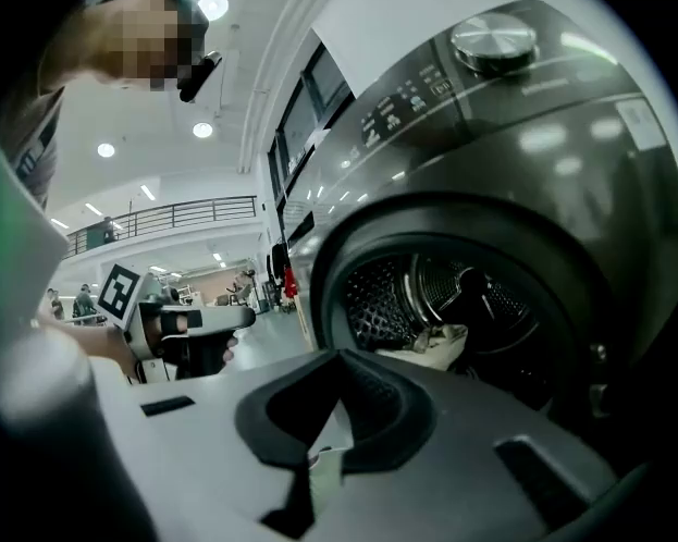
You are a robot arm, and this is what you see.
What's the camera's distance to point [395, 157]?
0.4 feet.
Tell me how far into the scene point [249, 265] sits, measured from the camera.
16.0 feet.
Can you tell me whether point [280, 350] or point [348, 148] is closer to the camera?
Point [348, 148].
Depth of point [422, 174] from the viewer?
0.4 feet.
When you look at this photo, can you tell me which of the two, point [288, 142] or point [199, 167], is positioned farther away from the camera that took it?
Point [199, 167].
